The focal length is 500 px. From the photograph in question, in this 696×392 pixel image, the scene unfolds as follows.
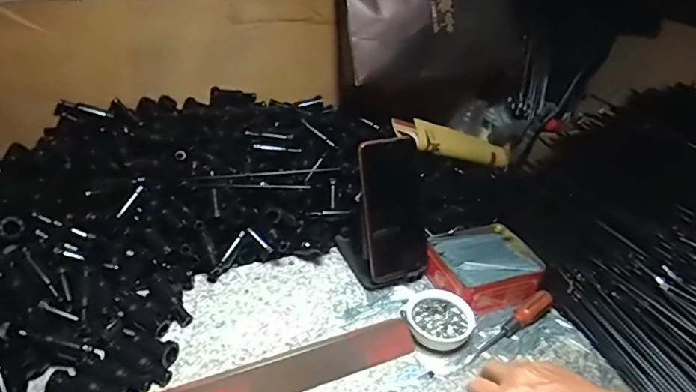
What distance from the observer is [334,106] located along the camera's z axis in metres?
0.849

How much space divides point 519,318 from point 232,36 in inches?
21.90

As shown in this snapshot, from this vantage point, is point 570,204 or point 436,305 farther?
point 570,204

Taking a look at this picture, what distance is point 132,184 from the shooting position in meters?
0.617

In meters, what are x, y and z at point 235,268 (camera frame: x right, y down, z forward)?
(-0.143, 0.092, 0.636)

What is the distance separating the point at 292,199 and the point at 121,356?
0.279 meters

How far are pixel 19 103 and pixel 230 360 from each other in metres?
0.462

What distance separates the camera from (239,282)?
614mm

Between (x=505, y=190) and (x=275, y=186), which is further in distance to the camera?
(x=505, y=190)

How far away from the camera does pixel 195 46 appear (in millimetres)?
715

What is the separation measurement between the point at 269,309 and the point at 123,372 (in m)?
0.163

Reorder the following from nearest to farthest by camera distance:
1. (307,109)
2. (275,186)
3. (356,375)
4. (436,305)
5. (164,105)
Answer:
1. (356,375)
2. (436,305)
3. (275,186)
4. (164,105)
5. (307,109)

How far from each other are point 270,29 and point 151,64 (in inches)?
7.16

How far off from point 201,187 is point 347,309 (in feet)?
0.780

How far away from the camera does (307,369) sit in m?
0.500

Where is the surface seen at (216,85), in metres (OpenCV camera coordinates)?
(-0.200, -0.168, 0.758)

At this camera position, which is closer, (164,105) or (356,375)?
(356,375)

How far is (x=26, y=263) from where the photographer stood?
517 millimetres

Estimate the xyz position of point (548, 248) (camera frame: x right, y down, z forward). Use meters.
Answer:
(0.260, 0.068, 0.638)

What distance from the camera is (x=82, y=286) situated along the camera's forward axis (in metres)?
0.539

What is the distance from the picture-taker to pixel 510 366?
1.421ft

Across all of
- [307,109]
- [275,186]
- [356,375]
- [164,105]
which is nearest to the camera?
[356,375]

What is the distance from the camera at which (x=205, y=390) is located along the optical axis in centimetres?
45.6
